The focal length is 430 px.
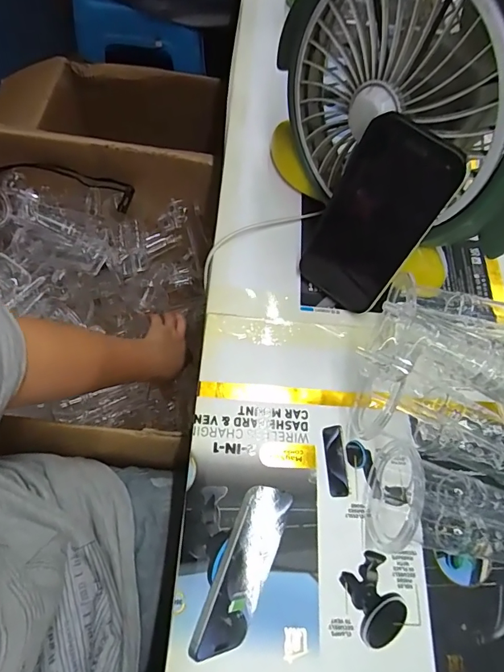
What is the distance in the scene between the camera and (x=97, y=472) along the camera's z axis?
0.459 m

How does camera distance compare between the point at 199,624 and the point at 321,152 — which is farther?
the point at 321,152

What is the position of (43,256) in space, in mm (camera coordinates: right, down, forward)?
(-312, -119, 643)

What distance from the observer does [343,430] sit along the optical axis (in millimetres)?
343

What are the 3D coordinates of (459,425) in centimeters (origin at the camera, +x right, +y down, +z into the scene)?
(15.9, 6.8, 32.8)

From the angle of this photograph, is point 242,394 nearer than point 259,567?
No

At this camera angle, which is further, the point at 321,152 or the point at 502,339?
the point at 321,152

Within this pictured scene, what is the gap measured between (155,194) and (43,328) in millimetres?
351

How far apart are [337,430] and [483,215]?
0.633 feet

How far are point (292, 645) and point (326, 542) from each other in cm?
6.6

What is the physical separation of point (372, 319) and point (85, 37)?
1059 mm

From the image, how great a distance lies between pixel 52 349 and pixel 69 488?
0.462 ft

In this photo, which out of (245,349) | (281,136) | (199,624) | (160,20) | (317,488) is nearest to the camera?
(199,624)

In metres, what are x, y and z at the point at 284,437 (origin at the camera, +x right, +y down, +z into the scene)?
(0.026, 0.080, 0.337)

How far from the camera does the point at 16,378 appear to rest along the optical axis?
34.8cm

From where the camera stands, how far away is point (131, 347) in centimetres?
49.3

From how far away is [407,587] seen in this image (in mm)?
301

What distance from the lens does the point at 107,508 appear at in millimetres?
413

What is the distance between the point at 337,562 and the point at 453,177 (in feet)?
0.907

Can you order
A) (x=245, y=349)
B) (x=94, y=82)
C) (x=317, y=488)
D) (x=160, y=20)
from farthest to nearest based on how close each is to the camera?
(x=94, y=82) > (x=160, y=20) > (x=245, y=349) > (x=317, y=488)

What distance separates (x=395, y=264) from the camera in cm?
34.5

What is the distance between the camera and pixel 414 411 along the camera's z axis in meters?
0.337

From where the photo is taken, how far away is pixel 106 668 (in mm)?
339
